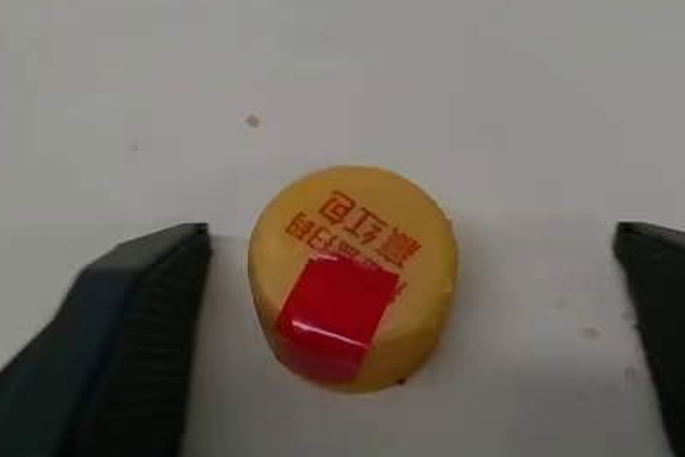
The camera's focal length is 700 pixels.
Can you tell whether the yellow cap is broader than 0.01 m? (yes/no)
Yes
